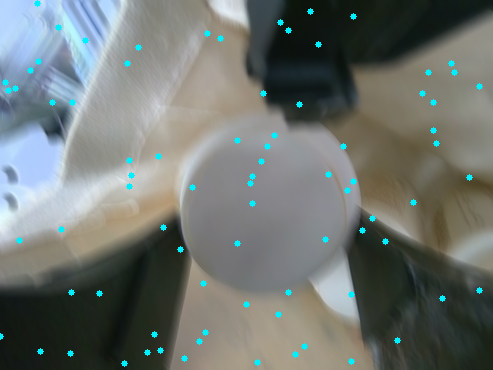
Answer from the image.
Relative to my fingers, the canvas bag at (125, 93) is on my left.
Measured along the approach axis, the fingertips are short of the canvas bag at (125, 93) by 1.0 centimeters.
